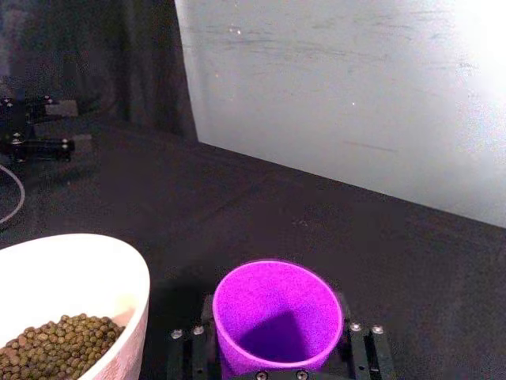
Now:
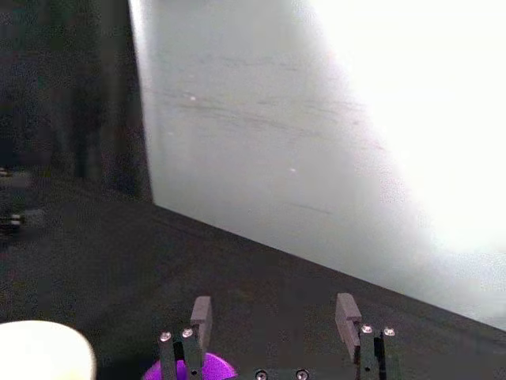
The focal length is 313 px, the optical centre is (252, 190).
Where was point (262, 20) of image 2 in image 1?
out of view
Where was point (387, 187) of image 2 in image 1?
[471, 115]
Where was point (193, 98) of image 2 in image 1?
[238, 32]
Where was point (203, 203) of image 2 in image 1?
[252, 150]
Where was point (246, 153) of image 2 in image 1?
[298, 89]
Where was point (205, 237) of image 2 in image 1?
[260, 170]
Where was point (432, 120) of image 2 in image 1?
out of view
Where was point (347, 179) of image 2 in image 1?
[420, 109]
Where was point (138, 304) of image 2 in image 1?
[192, 232]
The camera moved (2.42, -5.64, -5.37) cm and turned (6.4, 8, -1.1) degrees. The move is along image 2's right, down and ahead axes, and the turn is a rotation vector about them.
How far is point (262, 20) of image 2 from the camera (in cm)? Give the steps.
Match in image 1: out of view, so can't triangulate
Estimated depth: about 70.3 cm
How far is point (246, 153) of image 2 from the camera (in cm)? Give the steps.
Match in image 1: (298, 89)
Lens distortion: small
Without the rotation = (298, 89) rotated by (-6.4, -8, 1.1) degrees = (255, 128)
Disparity in y = 128 - 153 = -25 px
Pixels from centre = 128 - 190 = -62 px
Depth = (focal length * move down - pixels from centre * move ahead) / disparity = (313 * (-5.64) - (-62) * (-5.37)) / (-25) = (-1765.32 - 332.94) / (-25) = -2098.26 / (-25) = 83.9 cm
